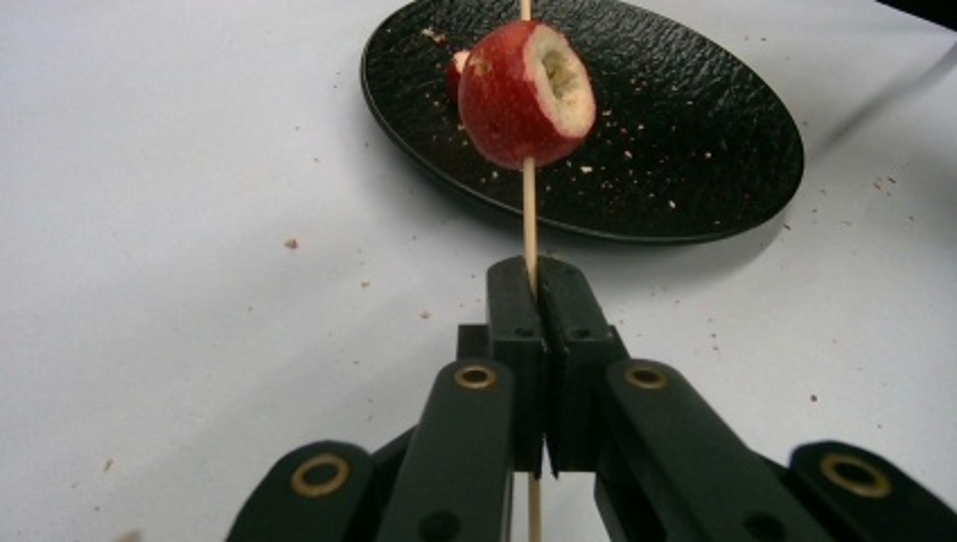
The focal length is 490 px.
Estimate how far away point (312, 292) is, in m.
0.17
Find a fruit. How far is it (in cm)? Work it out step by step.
Location: (527, 100)
Opposite edges: (492, 32), (555, 159)
Apparent size = √((555 - 492)² + (159 - 32)²) = 142 px
Actual size ≈ 2.5 cm
Distance = focal length · actual size / apparent size = 490 · 2.5 / 142 = 8.6 cm
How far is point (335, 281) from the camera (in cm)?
16.9
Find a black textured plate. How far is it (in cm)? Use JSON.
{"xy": [682, 170], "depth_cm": 21.7}
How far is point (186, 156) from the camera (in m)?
0.20
